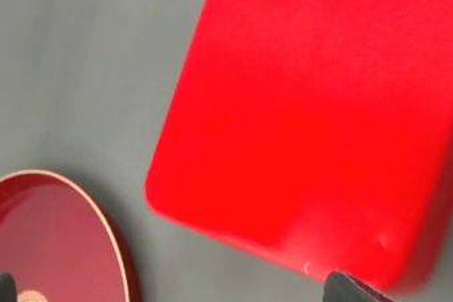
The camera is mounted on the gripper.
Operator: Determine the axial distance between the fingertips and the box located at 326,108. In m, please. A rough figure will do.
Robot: 0.15
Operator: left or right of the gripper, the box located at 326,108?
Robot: right
